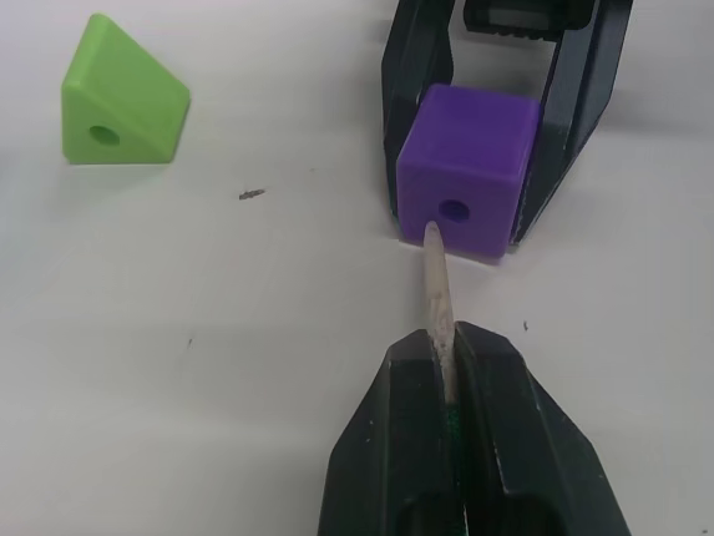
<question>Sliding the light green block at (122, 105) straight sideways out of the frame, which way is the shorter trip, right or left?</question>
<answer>left</answer>
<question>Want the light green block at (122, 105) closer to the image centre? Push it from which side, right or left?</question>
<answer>left</answer>
